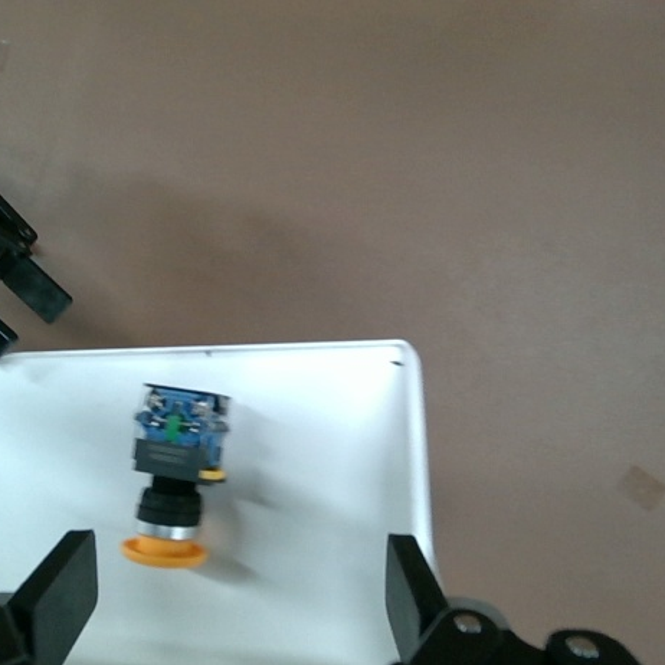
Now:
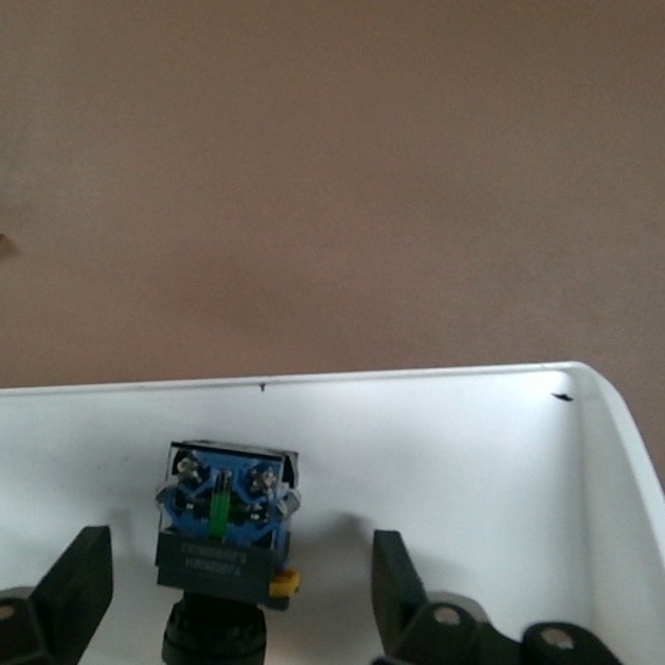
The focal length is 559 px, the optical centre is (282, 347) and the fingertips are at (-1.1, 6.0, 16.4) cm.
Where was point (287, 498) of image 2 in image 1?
[218, 423]
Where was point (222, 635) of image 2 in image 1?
[173, 500]
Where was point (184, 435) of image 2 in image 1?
[154, 381]
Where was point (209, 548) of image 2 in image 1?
[165, 447]
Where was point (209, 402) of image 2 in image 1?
[173, 362]
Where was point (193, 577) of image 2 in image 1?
[156, 465]
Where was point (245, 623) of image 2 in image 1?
[189, 496]
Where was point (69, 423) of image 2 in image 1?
[81, 374]
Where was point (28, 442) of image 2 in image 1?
[53, 387]
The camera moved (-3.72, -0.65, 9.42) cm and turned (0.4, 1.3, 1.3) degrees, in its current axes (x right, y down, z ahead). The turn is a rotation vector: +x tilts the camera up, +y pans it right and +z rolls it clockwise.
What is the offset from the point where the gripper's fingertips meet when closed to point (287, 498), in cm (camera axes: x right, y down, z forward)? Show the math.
In image 1: (218, 423)
Lens distortion: small
Without the rotation = (218, 423) rotated by (-0.4, -1.3, -1.3) degrees = (207, 429)
Parallax in x = 207 − 287 = -80 px
Pixels from centre = 207 − 282 = -75 px
Depth = (focal length × move right − pixels from centre × move ahead) ÷ parallax = (559 × (-3.72) − (-75) × 9.42) ÷ (-80) = (-2079.48 − (-706.5)) ÷ (-80) = -1372.98 ÷ (-80) = 17.2 cm
Right of the camera = (x − centre x) × depth ÷ focal length = (287 − 282) × 17.2 ÷ 559 = 0.2 cm
Down from the camera = (y − centre y) × depth ÷ focal length = (498 − 347) × 17.2 ÷ 559 = 4.6 cm
Offset = (right, down, depth) − fingertips = (0.2, 4.6, 17.2) − (-1.1, 6.0, 16.4) = (1.3, -1.4, 0.8) cm
Would the fingertips close on that exact spot? maybe
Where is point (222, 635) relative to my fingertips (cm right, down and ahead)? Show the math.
In image 1: (173, 500)
Lens distortion: small
Without the rotation = (173, 500) rotated by (-0.4, -1.3, -1.3) degrees = (163, 508)
Parallax in y = 508 − 635 = -127 px
Pixels from centre = 508 − 347 = 161 px
Depth = (focal length × move down − pixels from centre × move ahead) ÷ parallax = (559 × (-0.65) − 161 × 9.42) ÷ (-127) = (-363.35 − 1516.62) ÷ (-127) = -1879.97 ÷ (-127) = 14.8 cm
Right of the camera = (x − centre x) × depth ÷ focal length = (222 − 282) × 14.8 ÷ 559 = -1.6 cm
Down from the camera = (y − centre y) × depth ÷ focal length = (635 − 347) × 14.8 ÷ 559 = 7.6 cm
Offset = (right, down, depth) − fingertips = (-1.6, 7.6, 14.8) − (-1.1, 6.0, 16.4) = (-0.5, 1.6, -1.6) cm
Would the fingertips close on that exact spot? maybe
